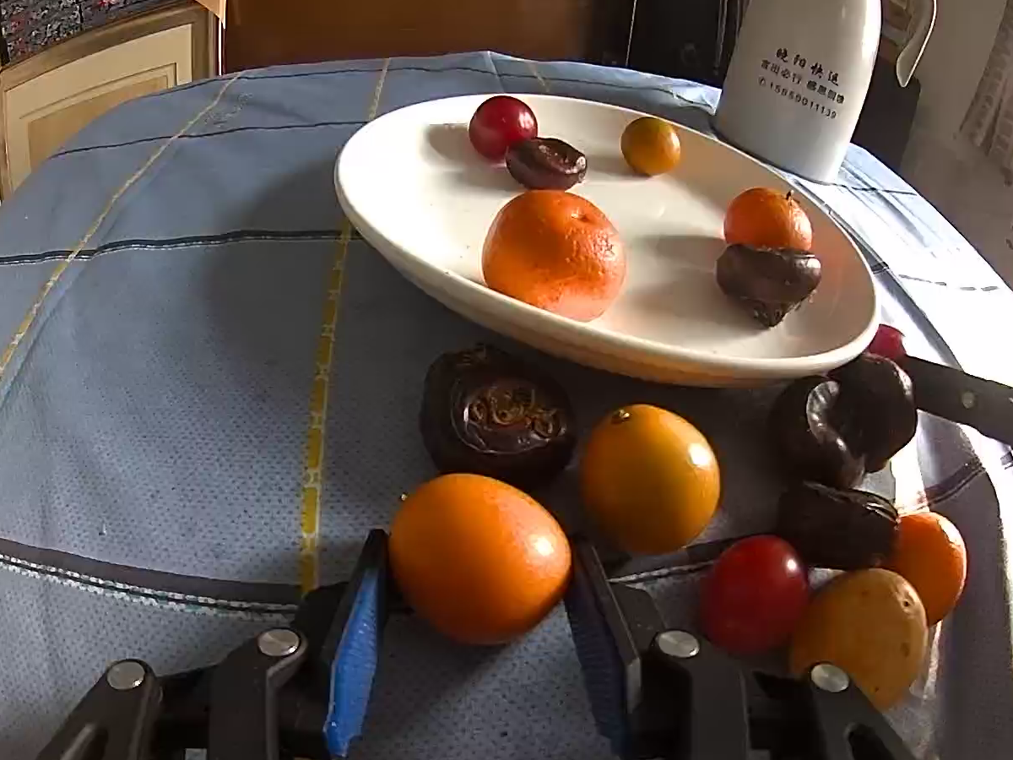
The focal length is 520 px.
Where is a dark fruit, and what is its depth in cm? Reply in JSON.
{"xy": [497, 416], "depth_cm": 13.4}
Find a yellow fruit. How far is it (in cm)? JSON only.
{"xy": [649, 480], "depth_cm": 11.4}
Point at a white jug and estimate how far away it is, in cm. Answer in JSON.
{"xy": [809, 32], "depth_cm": 28.0}
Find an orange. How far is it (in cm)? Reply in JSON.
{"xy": [480, 560], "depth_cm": 9.7}
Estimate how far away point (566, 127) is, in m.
0.290
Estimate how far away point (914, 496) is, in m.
0.152
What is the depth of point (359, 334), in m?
0.180
